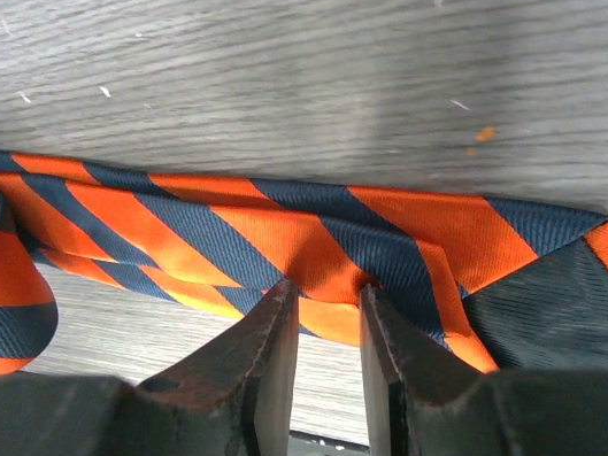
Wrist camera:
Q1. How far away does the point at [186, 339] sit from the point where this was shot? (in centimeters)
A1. Around 22 cm.

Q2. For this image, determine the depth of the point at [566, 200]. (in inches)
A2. About 4 in from the camera.

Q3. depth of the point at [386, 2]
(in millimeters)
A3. 98 mm, roughly.

